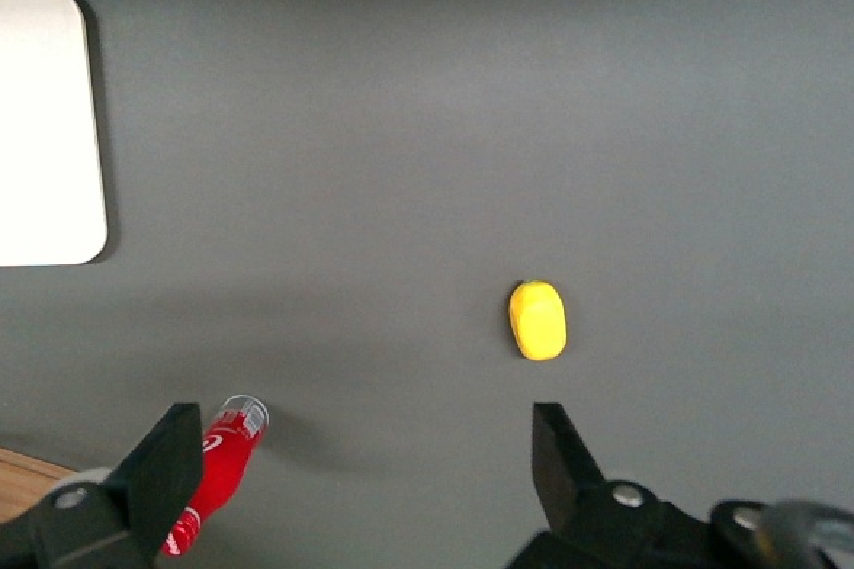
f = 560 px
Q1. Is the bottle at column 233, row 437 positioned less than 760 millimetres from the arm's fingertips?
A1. Yes.

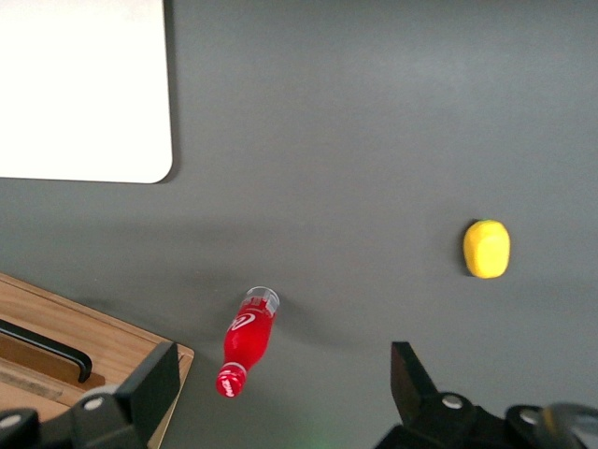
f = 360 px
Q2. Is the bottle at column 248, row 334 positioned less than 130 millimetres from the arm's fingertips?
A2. No.

